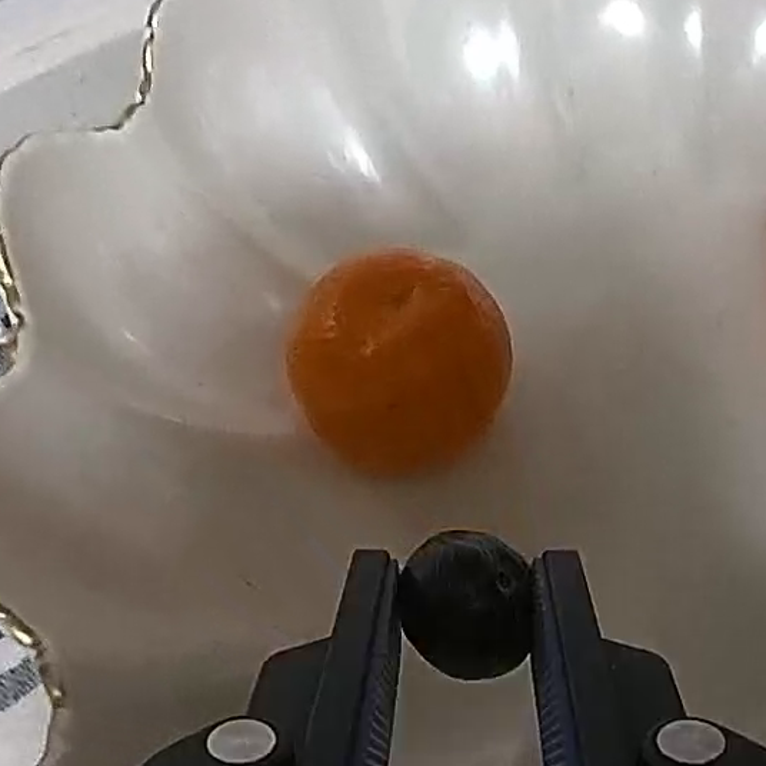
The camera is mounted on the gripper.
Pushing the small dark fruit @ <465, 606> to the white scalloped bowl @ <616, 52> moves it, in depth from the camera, farther
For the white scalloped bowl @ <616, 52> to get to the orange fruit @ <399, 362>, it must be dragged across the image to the left.
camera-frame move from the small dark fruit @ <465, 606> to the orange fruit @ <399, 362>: 12mm to the left, 31mm up and 49mm forward
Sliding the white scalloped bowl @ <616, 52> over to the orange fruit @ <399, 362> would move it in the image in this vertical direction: down.
